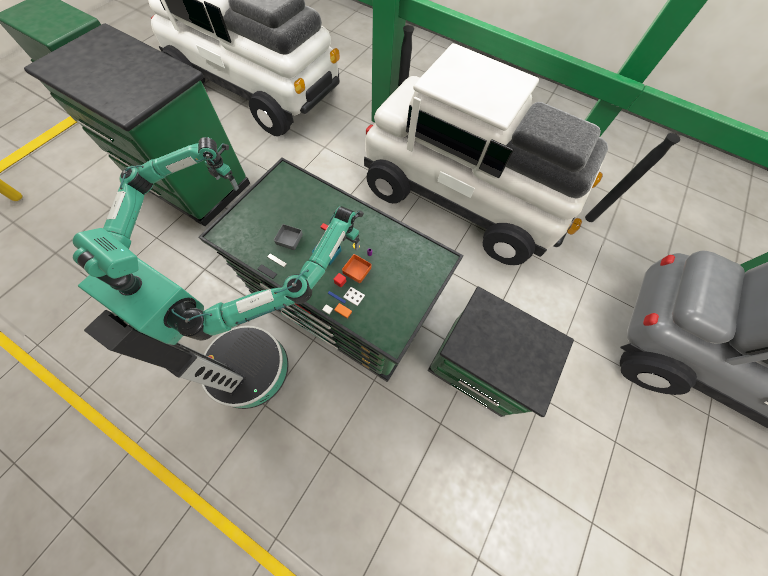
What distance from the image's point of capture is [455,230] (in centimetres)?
319.7

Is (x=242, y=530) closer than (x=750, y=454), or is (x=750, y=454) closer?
(x=242, y=530)

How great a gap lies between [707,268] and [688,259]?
0.155 m

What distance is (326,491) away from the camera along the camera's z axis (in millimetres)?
2257

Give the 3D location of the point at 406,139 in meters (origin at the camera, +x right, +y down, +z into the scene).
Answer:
(0.197, -1.303, 2.842)

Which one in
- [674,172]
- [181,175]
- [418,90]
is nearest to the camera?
[418,90]

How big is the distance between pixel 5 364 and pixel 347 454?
8.955 ft

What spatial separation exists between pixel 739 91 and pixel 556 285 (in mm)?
2777

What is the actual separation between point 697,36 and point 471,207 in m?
2.828

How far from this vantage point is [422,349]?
2.697 metres

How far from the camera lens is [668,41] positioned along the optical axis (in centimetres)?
212.5

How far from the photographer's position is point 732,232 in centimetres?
334.6

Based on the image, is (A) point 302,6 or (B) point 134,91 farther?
(A) point 302,6

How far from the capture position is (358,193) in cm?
332.9

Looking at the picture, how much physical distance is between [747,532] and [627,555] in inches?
36.02

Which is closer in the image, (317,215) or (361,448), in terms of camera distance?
(317,215)

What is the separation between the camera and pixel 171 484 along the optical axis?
2220 mm

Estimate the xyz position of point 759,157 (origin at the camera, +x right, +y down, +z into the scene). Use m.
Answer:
(2.567, -0.892, 2.215)

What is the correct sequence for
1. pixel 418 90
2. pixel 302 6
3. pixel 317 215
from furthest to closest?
pixel 302 6
pixel 418 90
pixel 317 215

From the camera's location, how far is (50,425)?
2.344 meters

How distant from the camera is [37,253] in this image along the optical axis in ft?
9.484

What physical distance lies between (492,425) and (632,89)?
8.655 ft

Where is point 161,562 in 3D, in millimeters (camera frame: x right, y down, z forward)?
(-1415, 1745, 2060)
